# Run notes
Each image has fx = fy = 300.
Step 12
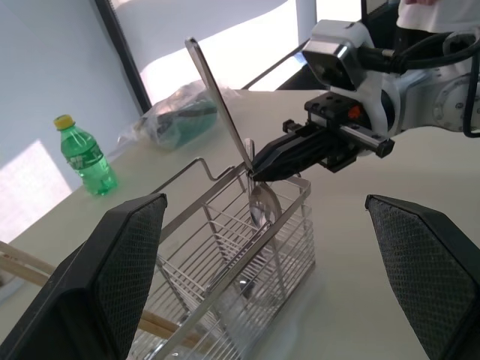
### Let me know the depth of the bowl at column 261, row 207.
Its depth is about 270 millimeters.

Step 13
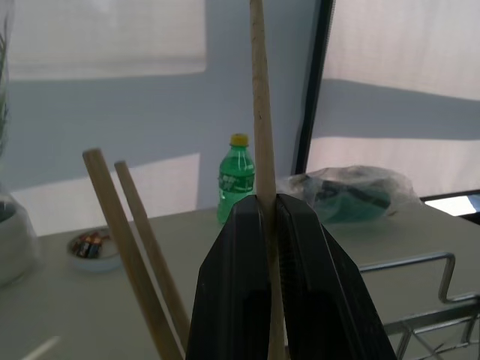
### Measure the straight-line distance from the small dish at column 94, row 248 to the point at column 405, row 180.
Around 582 millimeters.

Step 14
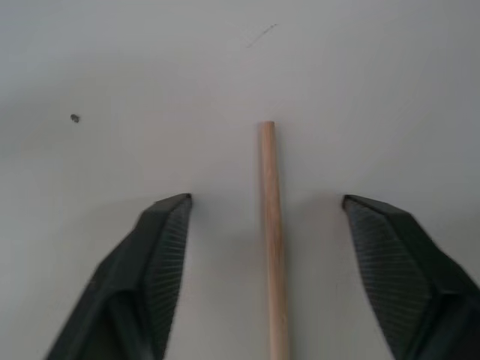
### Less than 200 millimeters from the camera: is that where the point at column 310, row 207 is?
Yes

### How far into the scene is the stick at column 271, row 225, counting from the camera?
100 millimeters or so.

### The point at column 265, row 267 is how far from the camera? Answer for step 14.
It's roughly 99 millimeters from the lens.

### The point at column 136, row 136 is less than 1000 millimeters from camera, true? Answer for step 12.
Yes

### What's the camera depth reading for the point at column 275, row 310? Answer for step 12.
Maybe 302 millimeters.

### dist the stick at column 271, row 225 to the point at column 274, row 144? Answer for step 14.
The distance is about 28 millimeters.

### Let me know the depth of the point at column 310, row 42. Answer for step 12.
Looks like 213 millimeters.

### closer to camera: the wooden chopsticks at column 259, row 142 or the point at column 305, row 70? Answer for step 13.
Closer: the wooden chopsticks at column 259, row 142

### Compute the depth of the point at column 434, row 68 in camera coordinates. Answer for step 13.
1004 millimeters.

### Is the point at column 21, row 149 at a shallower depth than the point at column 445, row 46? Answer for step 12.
No

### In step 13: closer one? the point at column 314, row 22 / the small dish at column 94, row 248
Pretty sure it's the small dish at column 94, row 248.

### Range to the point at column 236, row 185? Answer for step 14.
That's 101 millimeters.

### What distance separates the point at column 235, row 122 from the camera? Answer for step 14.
Maybe 102 millimeters.

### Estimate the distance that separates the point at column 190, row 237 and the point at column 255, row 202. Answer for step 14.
My estimate is 25 millimeters.

